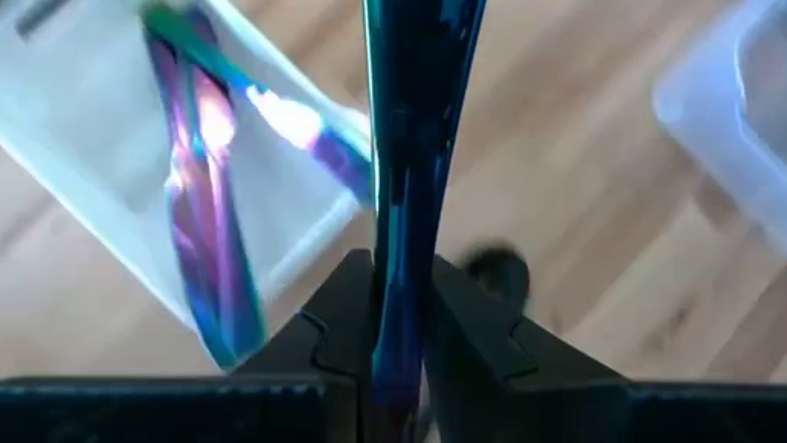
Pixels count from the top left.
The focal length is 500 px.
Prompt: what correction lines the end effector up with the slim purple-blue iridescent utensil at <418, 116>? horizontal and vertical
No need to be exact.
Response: 0 mm to the right, then 42 mm up

